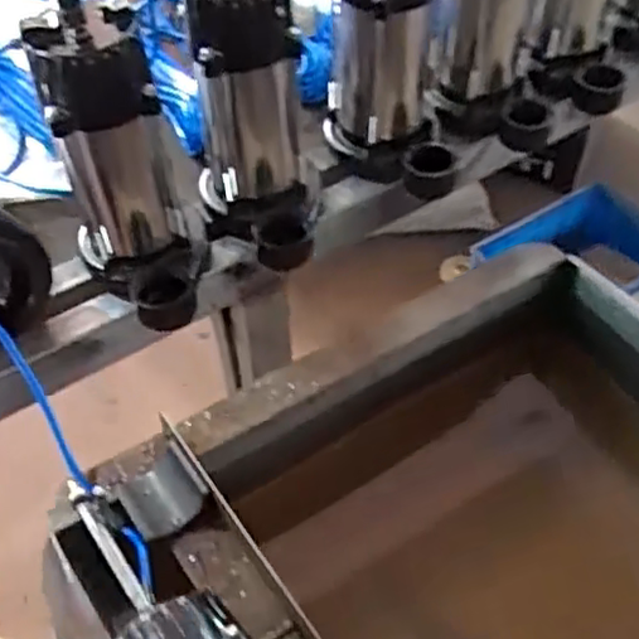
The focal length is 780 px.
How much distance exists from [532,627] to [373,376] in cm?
33.8

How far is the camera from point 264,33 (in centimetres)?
69.5

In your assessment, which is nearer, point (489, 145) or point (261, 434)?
point (261, 434)

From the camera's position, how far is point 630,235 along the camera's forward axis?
1813 millimetres

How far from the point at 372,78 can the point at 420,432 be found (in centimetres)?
36.9

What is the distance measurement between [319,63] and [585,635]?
27.93 inches

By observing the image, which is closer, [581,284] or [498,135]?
[581,284]

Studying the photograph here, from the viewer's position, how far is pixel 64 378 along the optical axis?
772 millimetres

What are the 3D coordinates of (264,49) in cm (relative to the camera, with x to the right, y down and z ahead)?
(-4.6, -22.2, 70.1)

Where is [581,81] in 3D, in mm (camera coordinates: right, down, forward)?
(302, -267, 948)

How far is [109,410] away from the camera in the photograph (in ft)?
5.42

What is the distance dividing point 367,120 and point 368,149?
2.9cm

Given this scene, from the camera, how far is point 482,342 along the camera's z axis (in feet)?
2.69

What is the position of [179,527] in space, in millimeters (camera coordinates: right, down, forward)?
(-111, 165, 601)

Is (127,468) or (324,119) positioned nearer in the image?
(127,468)

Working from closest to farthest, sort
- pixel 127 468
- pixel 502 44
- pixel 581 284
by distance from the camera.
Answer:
pixel 127 468
pixel 581 284
pixel 502 44

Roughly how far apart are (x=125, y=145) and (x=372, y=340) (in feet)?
1.03

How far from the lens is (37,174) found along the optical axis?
3.010 feet

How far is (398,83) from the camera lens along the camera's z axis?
0.85 meters

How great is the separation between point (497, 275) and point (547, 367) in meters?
0.13

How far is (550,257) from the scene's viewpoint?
805mm

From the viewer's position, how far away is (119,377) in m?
1.66

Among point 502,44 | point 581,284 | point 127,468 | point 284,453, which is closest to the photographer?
point 127,468
